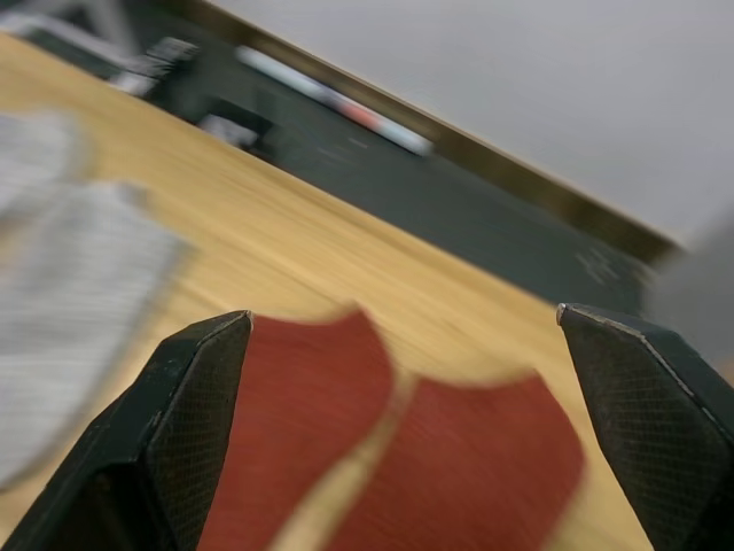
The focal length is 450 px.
depth diff the surface at (360,238) - the surface at (177,441): 0.211 m
closest between the surface at (268,270) and the surface at (604,355): the surface at (604,355)
the surface at (302,254) depth value: 0.269 m
depth reading for the surface at (237,246): 0.269 m
estimated 3D distance, the surface at (360,238) to the surface at (233,191): 0.090 m
depth reading for the surface at (233,191): 0.292 m
